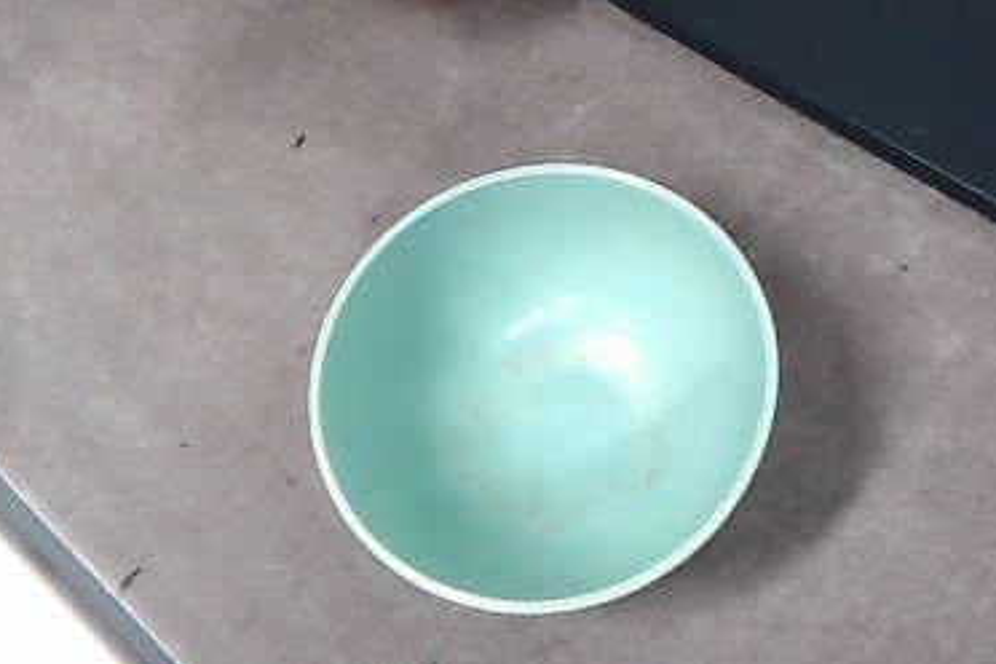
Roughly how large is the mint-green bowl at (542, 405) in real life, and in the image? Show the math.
Actual span ≈ 12.3 cm
Opposite edges: (376, 556), (711, 221)
Span in pixels = √((711 - 376)² + (556 - 221)²) = 474 px
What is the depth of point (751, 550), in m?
0.334
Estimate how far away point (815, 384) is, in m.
0.342
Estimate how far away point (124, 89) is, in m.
0.449
